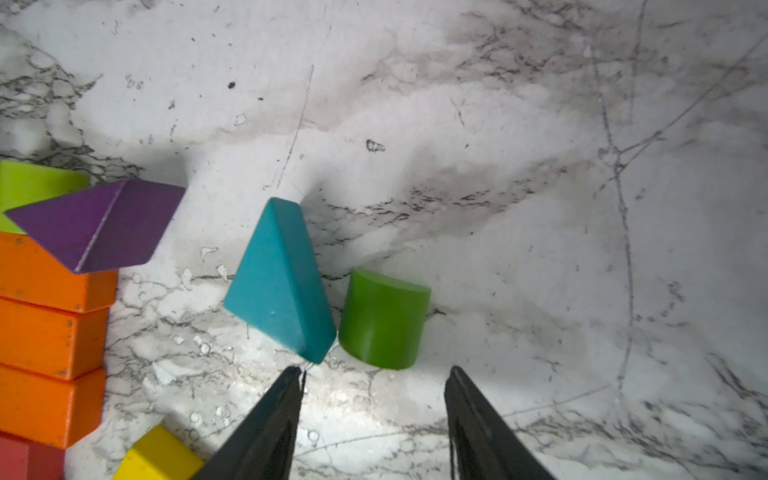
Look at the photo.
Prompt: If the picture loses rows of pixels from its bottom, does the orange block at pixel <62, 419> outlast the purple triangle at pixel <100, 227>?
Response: No

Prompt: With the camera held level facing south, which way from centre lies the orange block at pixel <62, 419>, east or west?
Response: East

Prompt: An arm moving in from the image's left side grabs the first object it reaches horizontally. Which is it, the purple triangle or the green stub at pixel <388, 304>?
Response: The purple triangle

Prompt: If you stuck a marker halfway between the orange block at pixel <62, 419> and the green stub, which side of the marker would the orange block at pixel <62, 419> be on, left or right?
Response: Left

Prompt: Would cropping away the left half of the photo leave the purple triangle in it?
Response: No

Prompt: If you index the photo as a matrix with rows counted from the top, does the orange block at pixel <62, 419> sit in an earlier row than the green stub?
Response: No

